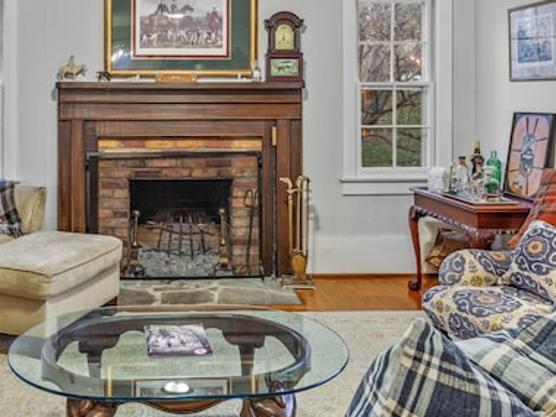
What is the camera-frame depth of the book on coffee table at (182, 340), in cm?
259.4
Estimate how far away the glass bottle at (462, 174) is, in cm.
451.6
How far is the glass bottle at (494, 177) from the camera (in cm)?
426.8
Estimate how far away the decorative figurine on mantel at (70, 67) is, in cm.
500.8
